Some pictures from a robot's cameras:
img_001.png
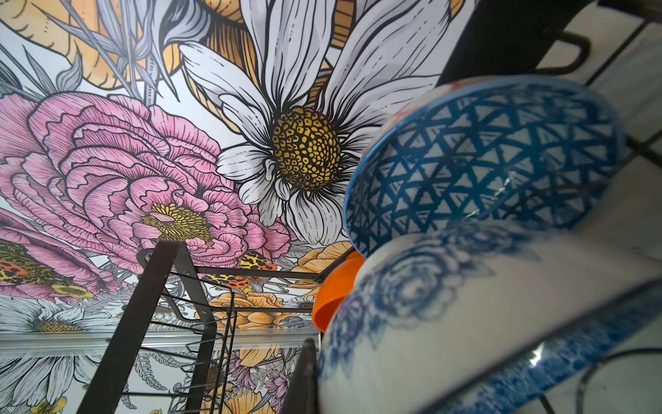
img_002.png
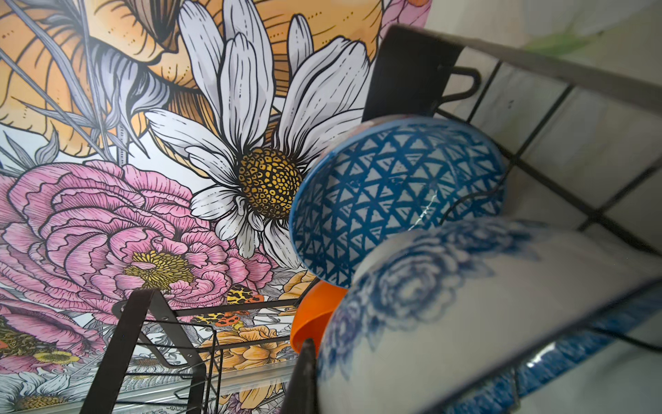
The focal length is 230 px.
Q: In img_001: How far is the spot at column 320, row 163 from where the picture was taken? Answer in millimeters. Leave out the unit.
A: 276
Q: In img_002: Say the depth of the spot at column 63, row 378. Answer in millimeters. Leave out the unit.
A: 510
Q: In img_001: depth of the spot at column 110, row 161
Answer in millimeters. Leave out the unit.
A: 257
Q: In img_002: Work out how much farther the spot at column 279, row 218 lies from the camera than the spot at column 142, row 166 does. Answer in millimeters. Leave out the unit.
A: 86
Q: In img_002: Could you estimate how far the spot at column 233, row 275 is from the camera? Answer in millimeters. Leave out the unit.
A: 393
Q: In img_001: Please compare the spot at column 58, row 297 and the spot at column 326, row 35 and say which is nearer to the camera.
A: spot at column 326, row 35
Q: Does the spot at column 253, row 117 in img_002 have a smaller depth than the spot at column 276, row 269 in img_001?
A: yes
